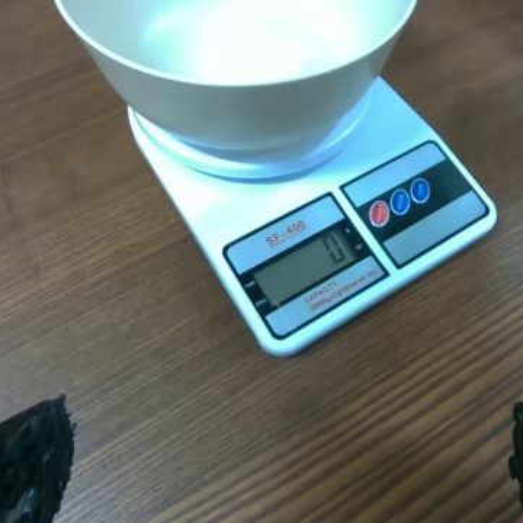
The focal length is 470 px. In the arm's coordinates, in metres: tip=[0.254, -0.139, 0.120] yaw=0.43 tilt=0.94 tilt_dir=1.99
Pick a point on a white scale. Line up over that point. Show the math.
White scale: at (318, 237)
Spot straight below the gripper: (292, 473)
Offset right in the image: about 0.013 m
Offset up in the image: about 0.112 m
Image right, in the arm's axes = (cos(yaw), sin(yaw)) = (cos(0.43), sin(0.43)) = (0.909, 0.417)
Image up, in the arm's axes = (-sin(yaw), cos(yaw)) = (-0.417, 0.909)
Move = offset right * image right + offset up * image up = 0.013 * (0.909, 0.417) + 0.112 * (-0.417, 0.909) = (-0.035, 0.107) m
Target = tip + move = (0.254, -0.139) + (-0.035, 0.107) = (0.219, -0.032) m
Distance to move = sqrt((-0.035)^2 + 0.107^2) = 0.113 m
Lined up before moving (within 0.02 m)? 0.113 >= 0.02, so no
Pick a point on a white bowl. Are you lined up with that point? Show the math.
White bowl: at (260, 82)
Spot straight below the gripper: (292, 473)
Offset right in the image: about -0.015 m
Offset up in the image: about 0.129 m
Image right, in the arm's axes = (cos(yaw), sin(yaw)) = (cos(0.43), sin(0.43)) = (0.909, 0.417)
Image up, in the arm's axes = (-sin(yaw), cos(yaw)) = (-0.417, 0.909)
Move = offset right * image right + offset up * image up = -0.015 * (0.909, 0.417) + 0.129 * (-0.417, 0.909) = (-0.067, 0.111) m
Target = tip + move = (0.254, -0.139) + (-0.067, 0.111) = (0.187, -0.028) m
Distance to move = sqrt((-0.067)^2 + 0.111^2) = 0.130 m
Lined up (within 0.02 m)? 0.130 >= 0.02, so no
